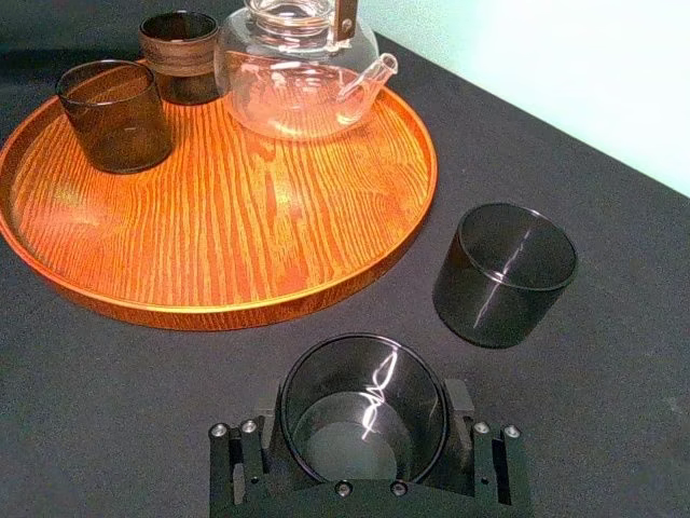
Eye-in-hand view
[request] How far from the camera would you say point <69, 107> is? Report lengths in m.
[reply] I'd say 0.283 m.
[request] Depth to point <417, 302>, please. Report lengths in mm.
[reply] It's 267 mm away.
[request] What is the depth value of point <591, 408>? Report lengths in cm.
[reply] Maybe 22.8 cm.
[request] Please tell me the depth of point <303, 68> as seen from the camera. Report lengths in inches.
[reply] Roughly 12.6 in.
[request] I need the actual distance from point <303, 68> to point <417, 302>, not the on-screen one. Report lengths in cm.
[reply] Just about 19.6 cm.
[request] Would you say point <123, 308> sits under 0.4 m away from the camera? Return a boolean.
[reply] true
